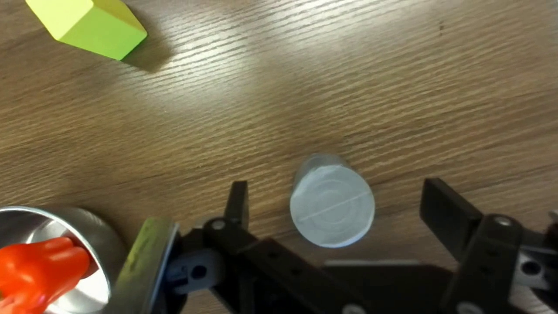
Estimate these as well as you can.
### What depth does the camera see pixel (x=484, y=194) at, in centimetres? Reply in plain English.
Depth: 21.5 cm.

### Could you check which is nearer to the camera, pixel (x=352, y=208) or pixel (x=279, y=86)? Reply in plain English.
The closer one is pixel (x=352, y=208).

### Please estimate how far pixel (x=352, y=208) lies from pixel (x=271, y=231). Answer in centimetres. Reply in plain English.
I'd say 8.9 cm.

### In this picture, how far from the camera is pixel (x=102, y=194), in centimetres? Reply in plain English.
About 24.3 cm.

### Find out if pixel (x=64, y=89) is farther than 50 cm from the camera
Nope.

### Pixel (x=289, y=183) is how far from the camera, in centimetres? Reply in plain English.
22.7 cm.

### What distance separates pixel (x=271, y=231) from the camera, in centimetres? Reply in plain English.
About 23.3 cm from the camera.

